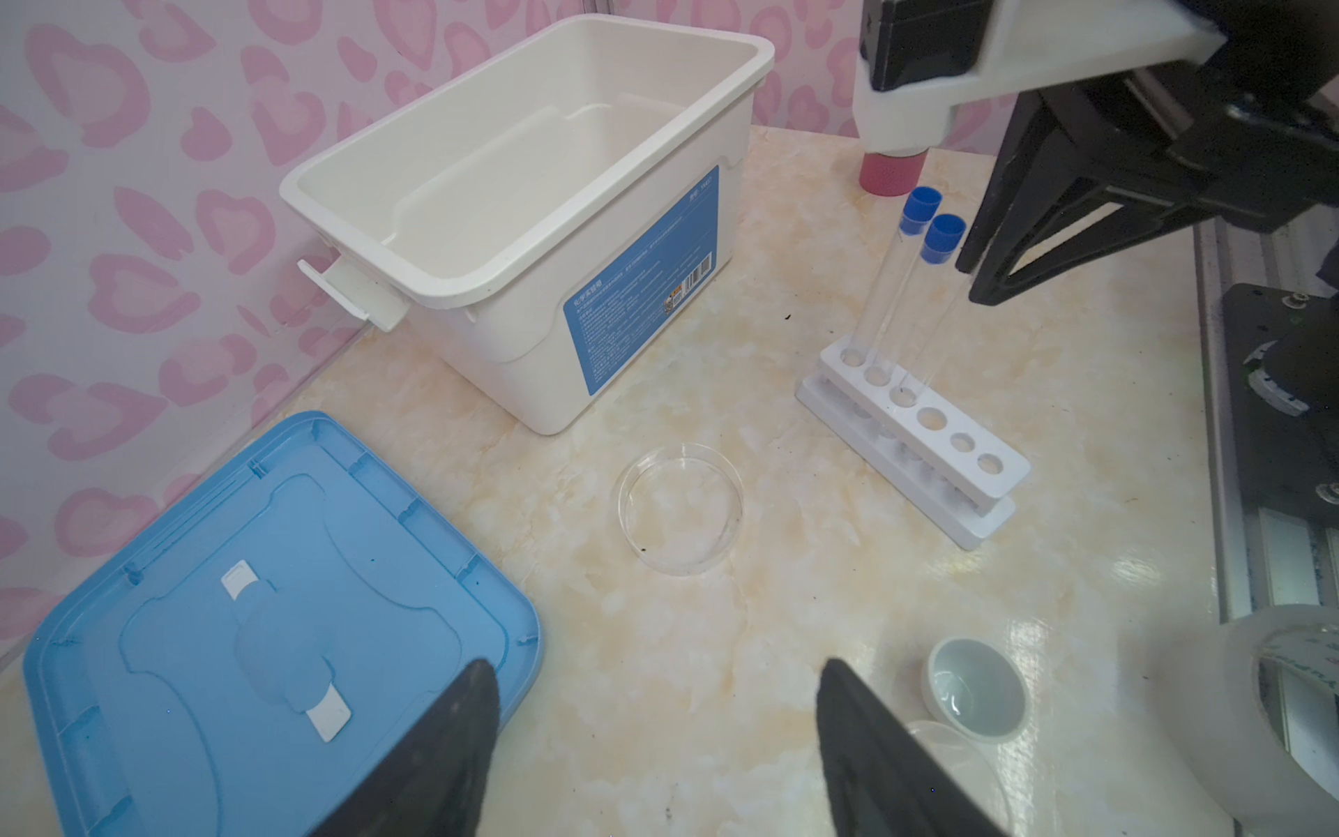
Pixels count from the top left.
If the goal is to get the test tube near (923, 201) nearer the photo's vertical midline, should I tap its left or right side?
Right
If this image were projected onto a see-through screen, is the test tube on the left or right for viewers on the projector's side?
Right
